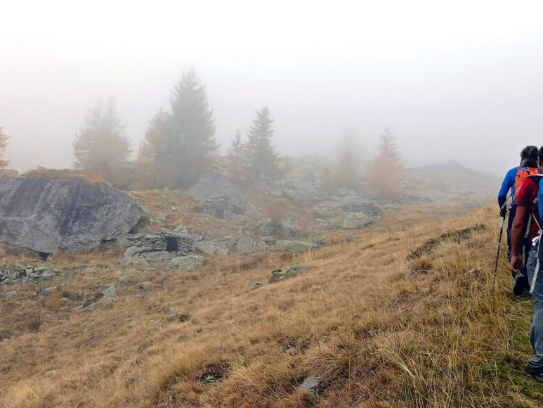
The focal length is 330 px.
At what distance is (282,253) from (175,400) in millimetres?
14741

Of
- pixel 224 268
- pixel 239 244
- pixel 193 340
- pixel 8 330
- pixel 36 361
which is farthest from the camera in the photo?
pixel 239 244

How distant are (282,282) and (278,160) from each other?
3666cm

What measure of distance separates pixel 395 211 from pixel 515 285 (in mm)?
33251

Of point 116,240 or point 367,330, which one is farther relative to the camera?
point 116,240

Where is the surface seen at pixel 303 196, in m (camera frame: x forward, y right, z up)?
(42.64, 4.03, 0.82)

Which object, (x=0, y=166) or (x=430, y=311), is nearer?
(x=430, y=311)

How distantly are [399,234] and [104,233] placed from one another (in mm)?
20432

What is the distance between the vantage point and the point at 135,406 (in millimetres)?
4981

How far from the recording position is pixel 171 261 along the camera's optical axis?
68.1ft

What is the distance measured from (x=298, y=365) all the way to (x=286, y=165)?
149 feet

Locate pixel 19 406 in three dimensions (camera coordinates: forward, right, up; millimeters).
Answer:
(6606, -5385, -4329)

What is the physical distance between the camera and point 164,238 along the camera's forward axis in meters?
23.9

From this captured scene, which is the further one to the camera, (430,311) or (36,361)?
(36,361)

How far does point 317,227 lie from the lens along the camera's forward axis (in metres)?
30.4

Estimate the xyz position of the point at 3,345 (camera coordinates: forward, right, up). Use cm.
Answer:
(1141, -979, -517)

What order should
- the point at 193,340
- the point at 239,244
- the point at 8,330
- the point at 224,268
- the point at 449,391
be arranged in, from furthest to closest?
the point at 239,244 → the point at 224,268 → the point at 8,330 → the point at 193,340 → the point at 449,391

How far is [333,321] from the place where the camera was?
515 cm

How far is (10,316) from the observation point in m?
13.8

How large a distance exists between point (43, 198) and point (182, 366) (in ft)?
82.8

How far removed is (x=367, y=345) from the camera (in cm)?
394

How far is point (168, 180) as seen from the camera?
3920 cm

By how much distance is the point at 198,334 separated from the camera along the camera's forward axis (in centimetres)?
810
